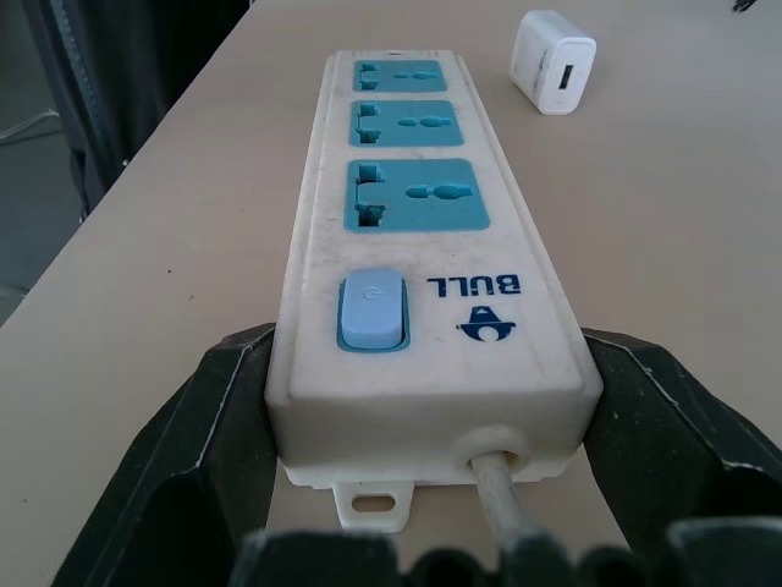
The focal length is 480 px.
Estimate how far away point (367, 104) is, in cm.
15.3
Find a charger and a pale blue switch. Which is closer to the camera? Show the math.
Charger: pixel (552, 62), depth ≈ 22.5 cm
Pale blue switch: pixel (369, 312), depth ≈ 8.3 cm
Depths: 8.3 < 22.5
Closer to the camera: pale blue switch
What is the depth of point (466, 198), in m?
0.114
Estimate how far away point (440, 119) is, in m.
0.146
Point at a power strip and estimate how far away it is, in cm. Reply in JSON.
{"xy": [422, 287], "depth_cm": 9.2}
